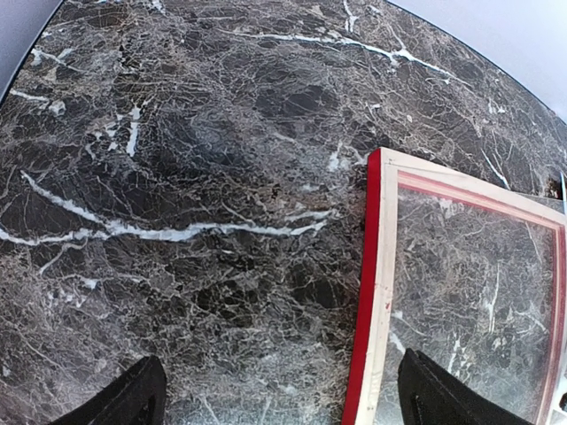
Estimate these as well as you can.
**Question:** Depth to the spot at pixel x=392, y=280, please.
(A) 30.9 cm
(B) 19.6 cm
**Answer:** B

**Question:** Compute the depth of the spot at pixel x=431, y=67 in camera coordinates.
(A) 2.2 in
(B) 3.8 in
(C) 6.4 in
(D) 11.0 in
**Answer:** D

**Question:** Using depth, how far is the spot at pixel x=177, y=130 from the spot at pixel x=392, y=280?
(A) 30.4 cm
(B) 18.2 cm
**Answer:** B

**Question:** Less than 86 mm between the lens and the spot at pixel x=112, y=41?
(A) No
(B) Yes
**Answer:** A

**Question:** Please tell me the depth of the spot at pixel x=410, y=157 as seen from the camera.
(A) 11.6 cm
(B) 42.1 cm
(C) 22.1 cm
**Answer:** C

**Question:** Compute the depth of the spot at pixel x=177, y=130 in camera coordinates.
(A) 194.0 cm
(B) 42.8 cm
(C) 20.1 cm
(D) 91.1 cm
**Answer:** C

